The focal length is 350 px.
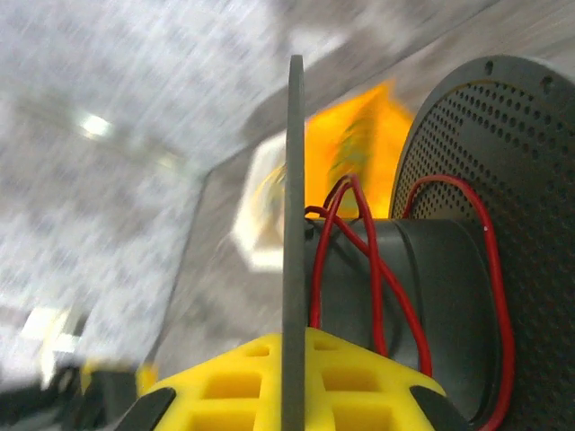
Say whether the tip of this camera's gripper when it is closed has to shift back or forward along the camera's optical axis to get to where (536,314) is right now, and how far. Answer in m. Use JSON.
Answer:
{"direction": "forward", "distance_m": 0.018}

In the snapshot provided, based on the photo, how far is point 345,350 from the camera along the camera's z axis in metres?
0.078

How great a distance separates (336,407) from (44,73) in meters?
0.837

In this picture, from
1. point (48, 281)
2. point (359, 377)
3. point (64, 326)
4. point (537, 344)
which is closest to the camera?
point (359, 377)

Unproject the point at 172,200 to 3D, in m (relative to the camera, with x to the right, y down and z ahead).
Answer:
(-0.295, -0.039, 0.895)

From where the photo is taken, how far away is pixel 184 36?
1.738 ft

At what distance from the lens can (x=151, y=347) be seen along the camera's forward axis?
79.3 cm

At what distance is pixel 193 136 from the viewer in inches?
30.85

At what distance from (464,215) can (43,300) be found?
2.585 ft

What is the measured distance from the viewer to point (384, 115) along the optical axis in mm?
341

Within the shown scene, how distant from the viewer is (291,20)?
47.5cm

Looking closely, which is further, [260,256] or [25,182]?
[25,182]

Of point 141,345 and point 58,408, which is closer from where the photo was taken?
point 58,408

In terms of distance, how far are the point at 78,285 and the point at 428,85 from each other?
2.440 ft

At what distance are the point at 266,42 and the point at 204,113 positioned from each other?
0.234 meters

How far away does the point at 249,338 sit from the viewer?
19.96 inches

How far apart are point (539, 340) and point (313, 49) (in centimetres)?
49.5

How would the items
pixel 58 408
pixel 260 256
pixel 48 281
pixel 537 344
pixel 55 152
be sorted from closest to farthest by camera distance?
1. pixel 537 344
2. pixel 58 408
3. pixel 260 256
4. pixel 48 281
5. pixel 55 152

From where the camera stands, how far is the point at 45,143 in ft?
2.416

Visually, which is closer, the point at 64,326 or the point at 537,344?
the point at 537,344

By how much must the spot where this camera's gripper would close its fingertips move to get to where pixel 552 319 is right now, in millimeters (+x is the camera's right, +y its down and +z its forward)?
(79, -4, 12)

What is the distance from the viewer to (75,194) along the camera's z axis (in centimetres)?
75.5

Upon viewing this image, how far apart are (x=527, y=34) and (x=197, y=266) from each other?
0.656 m

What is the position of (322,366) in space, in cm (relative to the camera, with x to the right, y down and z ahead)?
(0.7, 3.1, 7.2)

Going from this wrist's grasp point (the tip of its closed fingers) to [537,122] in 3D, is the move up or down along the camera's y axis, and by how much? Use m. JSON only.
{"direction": "up", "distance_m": 0.065}

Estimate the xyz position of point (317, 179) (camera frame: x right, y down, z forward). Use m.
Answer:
(0.035, -0.045, 0.430)

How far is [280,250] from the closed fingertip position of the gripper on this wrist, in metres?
0.358
